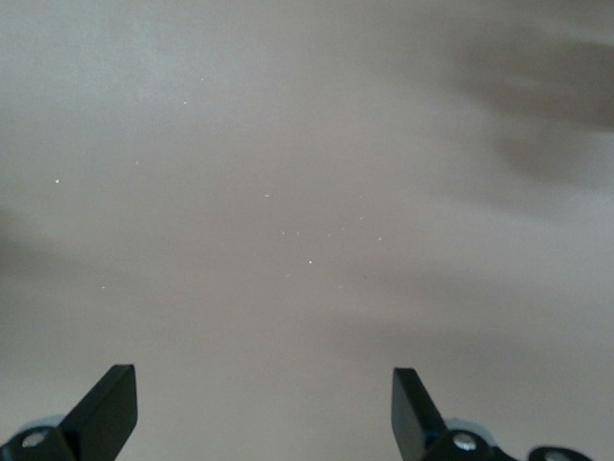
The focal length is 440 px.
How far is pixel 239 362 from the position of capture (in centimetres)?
58.3

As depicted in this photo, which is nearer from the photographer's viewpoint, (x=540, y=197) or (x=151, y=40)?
(x=151, y=40)

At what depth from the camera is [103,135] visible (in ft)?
1.735

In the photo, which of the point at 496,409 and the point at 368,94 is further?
the point at 496,409

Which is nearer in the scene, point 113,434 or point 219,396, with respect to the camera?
point 113,434

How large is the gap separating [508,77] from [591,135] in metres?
0.126

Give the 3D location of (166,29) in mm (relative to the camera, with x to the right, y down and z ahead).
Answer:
(-167, -238, 507)

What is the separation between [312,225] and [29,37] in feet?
1.343

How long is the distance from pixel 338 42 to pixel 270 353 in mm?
400

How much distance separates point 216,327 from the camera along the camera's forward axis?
574 millimetres

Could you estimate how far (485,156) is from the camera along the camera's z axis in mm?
535

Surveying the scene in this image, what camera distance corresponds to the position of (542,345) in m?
0.579

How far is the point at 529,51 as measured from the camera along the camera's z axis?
0.512 metres

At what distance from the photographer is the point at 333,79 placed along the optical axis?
0.518 metres

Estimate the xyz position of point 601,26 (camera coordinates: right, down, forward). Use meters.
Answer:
(0.344, -0.238, 0.508)

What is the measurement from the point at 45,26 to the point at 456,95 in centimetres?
49.9

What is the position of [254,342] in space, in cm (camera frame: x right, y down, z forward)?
(-6.9, 14.8, 57.8)

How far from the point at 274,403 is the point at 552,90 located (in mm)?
529

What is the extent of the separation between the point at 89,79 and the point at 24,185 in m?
0.159

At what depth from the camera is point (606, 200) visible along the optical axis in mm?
545

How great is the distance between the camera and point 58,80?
517 mm

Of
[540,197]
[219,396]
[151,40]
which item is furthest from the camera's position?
[219,396]

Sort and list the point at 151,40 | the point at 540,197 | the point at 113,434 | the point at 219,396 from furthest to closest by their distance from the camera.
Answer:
the point at 219,396 > the point at 540,197 > the point at 151,40 > the point at 113,434
